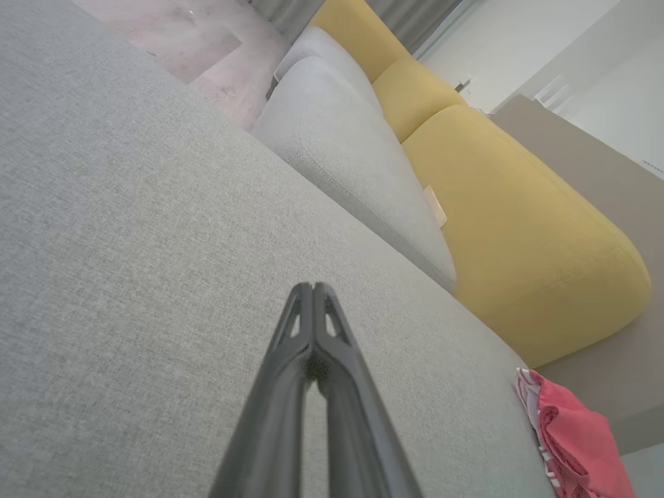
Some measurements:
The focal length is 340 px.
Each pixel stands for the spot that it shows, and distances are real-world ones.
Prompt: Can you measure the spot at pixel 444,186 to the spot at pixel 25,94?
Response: Roughly 120.3 cm.

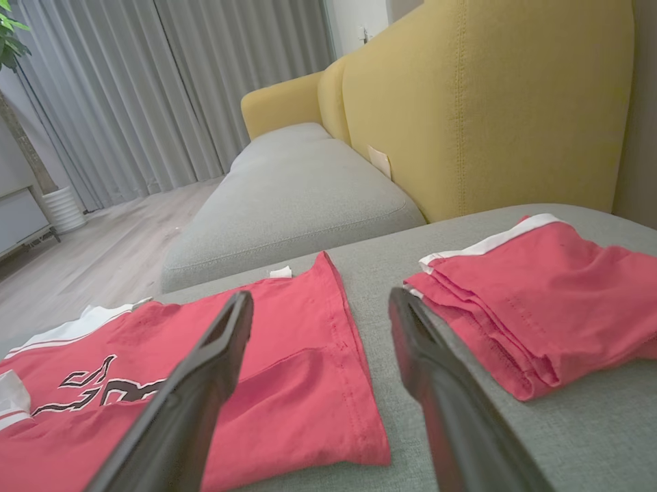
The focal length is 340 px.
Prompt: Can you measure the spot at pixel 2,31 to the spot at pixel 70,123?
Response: Roughly 99.9 cm.

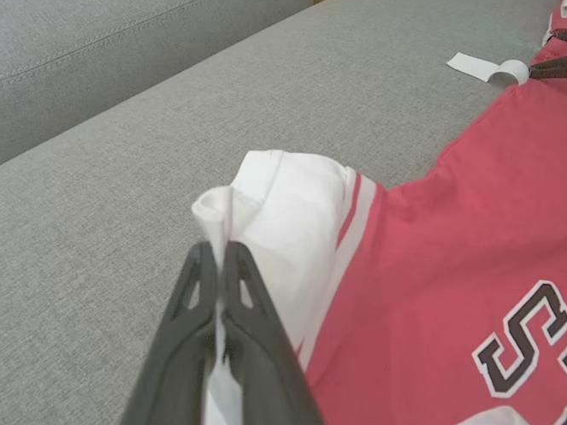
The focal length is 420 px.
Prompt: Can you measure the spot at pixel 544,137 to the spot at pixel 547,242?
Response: Roughly 9.2 cm.

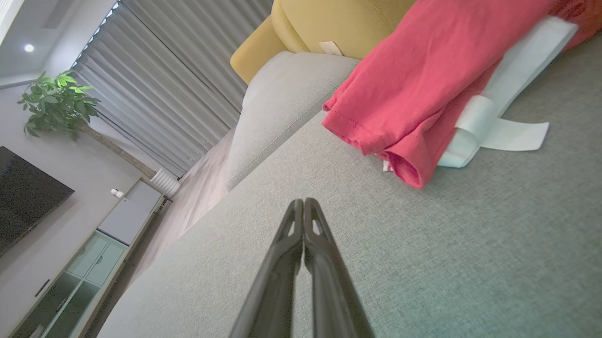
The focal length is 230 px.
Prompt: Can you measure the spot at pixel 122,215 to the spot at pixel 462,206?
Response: Roughly 296.3 cm.

